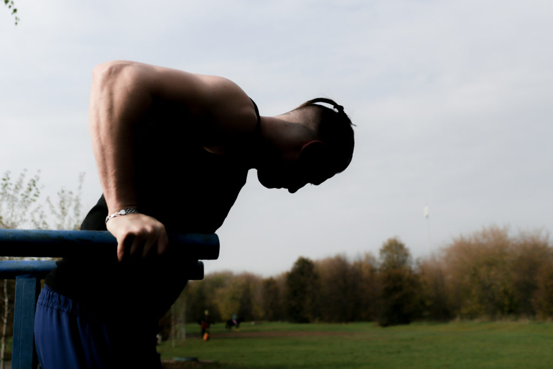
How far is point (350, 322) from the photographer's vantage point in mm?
61281

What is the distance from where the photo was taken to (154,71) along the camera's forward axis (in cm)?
110

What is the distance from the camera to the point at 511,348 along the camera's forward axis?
22891mm

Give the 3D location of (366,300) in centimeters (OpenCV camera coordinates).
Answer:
(1112, 1436, 6156)

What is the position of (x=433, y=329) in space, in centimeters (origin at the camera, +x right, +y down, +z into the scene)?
(1349, 1245, 4266)

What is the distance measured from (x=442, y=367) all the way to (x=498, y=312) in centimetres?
3178

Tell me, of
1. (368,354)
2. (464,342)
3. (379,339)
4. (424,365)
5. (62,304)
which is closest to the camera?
(62,304)

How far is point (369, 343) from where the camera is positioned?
28.5 meters

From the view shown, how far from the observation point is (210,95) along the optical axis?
1172 millimetres

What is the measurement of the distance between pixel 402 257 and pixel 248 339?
2474 cm

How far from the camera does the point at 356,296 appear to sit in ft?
201

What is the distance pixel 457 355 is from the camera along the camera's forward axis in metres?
20.4

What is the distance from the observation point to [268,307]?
76625mm

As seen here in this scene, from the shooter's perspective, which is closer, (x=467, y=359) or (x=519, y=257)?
(x=467, y=359)

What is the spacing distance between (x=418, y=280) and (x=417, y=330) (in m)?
11.0

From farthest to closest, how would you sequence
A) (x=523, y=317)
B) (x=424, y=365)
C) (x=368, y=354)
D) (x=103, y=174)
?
(x=523, y=317) > (x=368, y=354) > (x=424, y=365) > (x=103, y=174)

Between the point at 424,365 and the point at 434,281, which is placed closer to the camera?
the point at 424,365

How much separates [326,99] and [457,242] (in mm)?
56458

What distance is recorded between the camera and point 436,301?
53719 mm

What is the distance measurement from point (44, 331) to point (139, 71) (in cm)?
80

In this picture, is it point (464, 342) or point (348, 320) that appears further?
point (348, 320)

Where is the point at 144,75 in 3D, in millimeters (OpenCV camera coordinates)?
(-286, -236, 1077)

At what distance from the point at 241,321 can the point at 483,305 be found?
123ft
